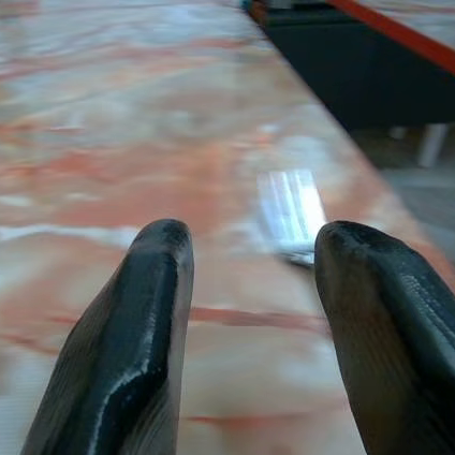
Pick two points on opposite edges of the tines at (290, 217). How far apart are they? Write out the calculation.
Actual size ≈ 2.9 cm
Opposite edges: (265, 224), (322, 210)
Size in pixels = √((322 - 265)² + (224 - 210)²) = 59 px
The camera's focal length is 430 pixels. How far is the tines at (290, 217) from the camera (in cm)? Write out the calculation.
Depth = focal length · actual size / size in pixels = 430 · 2.9 / 59 = 21.1 cm
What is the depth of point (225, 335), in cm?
14.9
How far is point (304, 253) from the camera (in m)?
0.180
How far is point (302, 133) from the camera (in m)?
0.272
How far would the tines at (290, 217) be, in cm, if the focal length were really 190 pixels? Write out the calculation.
Depth = focal length · actual size / size in pixels = 190 · 2.9 / 59 = 9.3 cm
